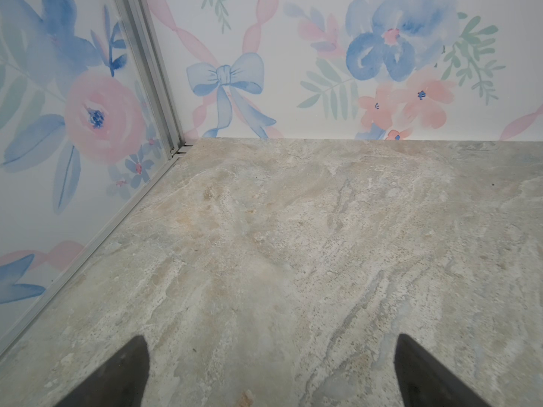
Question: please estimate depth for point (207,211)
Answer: I'd say 317 mm.

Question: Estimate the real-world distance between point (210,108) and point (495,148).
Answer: Looks like 477 mm.

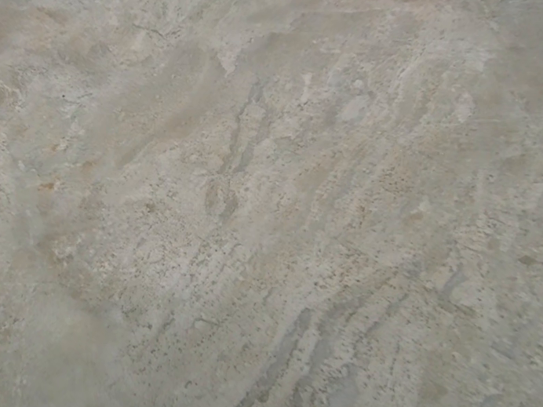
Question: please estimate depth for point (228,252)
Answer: I'd say 261 mm.

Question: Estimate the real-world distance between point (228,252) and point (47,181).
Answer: Looks like 117 mm.

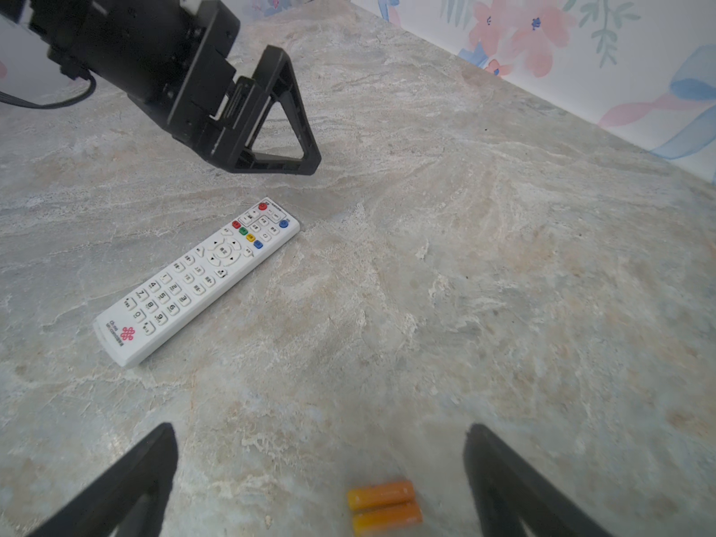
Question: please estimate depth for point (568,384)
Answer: I'd say 254 mm.

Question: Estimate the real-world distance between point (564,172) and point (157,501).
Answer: Looks like 456 mm.

